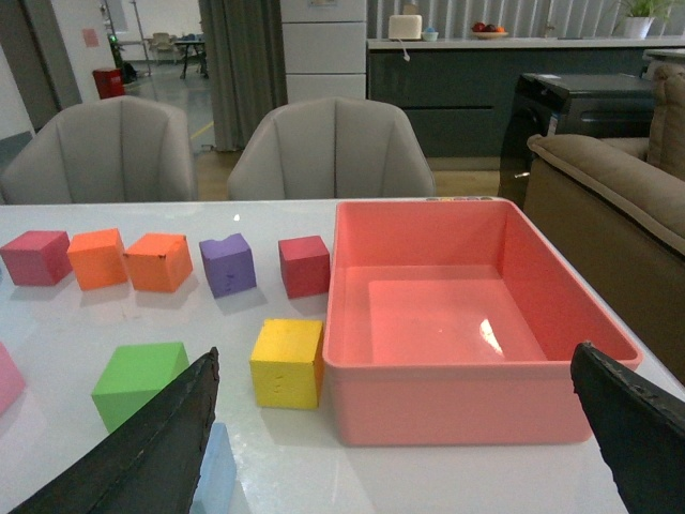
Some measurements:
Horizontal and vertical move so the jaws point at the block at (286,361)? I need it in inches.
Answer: left by 2.3, down by 7.8
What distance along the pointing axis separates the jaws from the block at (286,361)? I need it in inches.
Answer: 8.2
